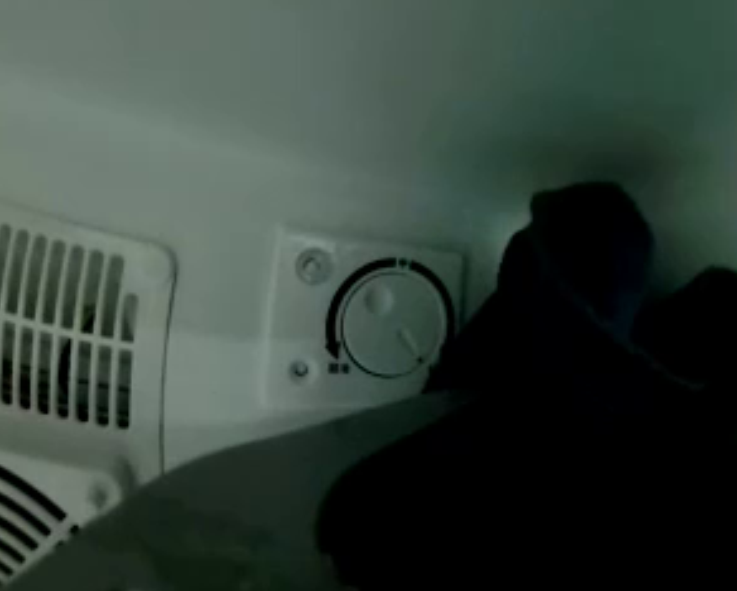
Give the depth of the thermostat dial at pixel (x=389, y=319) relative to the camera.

0.141 metres, roughly.

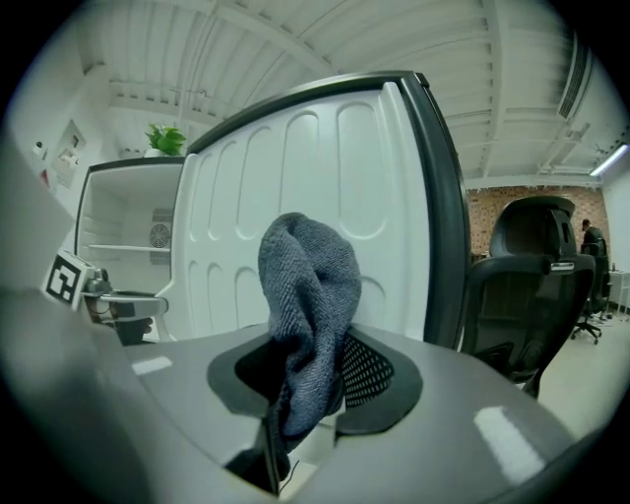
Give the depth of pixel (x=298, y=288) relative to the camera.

0.070 metres, roughly.

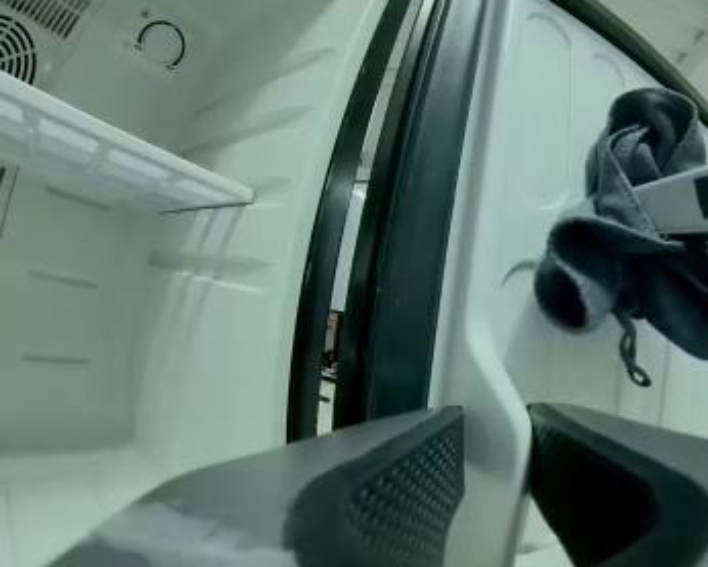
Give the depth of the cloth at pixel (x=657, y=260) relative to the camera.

0.092 metres, roughly.

